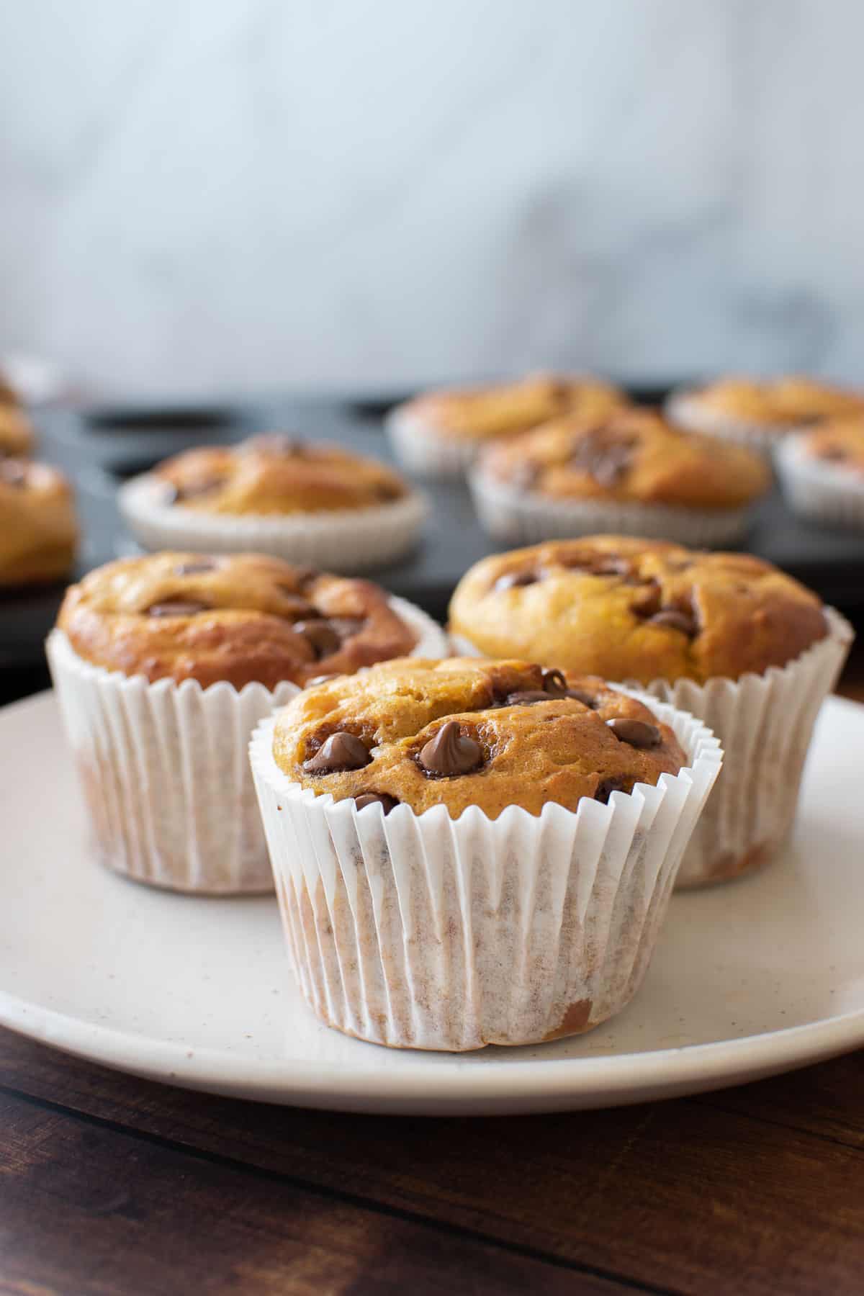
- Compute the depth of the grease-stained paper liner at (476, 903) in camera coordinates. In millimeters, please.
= 325
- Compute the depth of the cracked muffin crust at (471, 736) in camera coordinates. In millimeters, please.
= 333
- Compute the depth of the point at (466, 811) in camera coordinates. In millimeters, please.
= 318
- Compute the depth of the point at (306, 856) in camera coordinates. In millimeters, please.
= 332
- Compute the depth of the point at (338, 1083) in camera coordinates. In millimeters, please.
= 300
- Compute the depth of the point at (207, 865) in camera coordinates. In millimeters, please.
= 391
